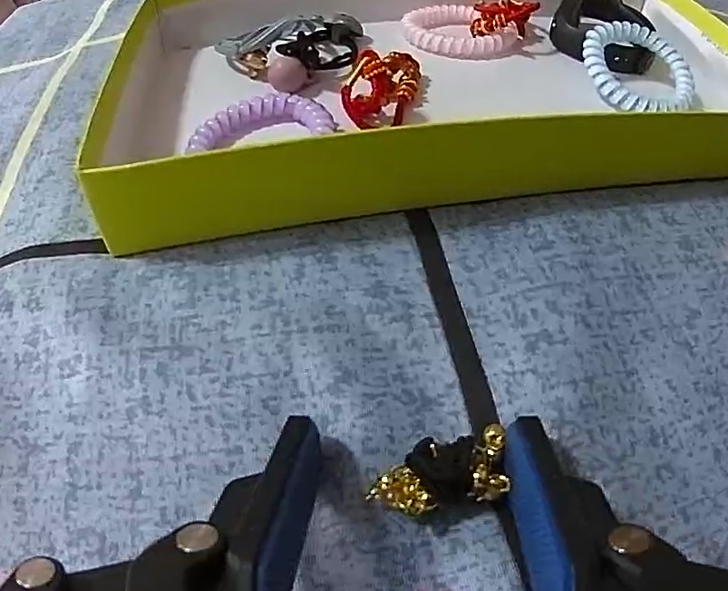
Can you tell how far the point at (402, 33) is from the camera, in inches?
approximately 9.8 in
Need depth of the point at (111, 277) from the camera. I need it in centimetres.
approximately 15.7 cm
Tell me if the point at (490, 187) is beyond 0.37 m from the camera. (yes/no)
no
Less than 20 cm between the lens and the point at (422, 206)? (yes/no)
yes
